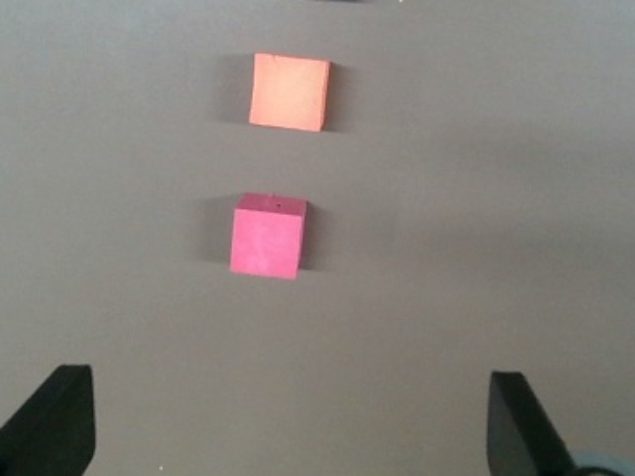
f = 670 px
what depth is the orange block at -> 0.578 m
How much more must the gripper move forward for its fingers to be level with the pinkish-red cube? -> 0.427 m
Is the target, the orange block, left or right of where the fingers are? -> left
